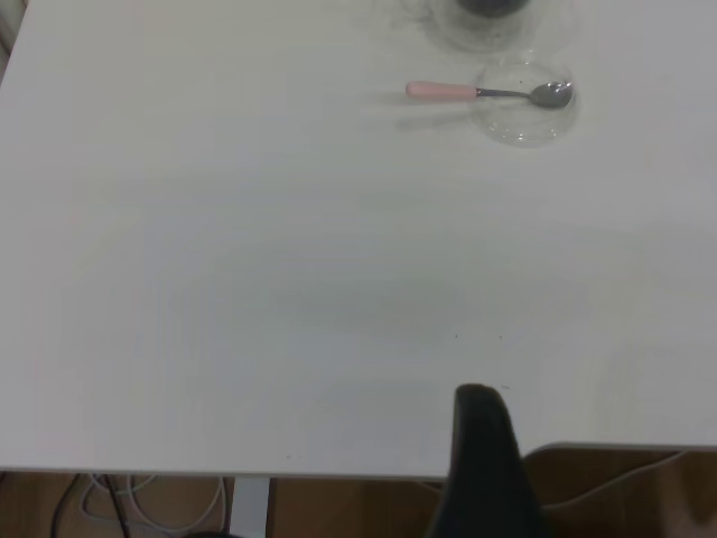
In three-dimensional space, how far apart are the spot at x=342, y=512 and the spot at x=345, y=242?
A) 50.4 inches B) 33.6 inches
B)

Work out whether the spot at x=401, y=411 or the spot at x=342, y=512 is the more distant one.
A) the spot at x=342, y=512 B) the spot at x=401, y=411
A)

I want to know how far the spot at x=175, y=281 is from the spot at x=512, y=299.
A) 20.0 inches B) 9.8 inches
B)

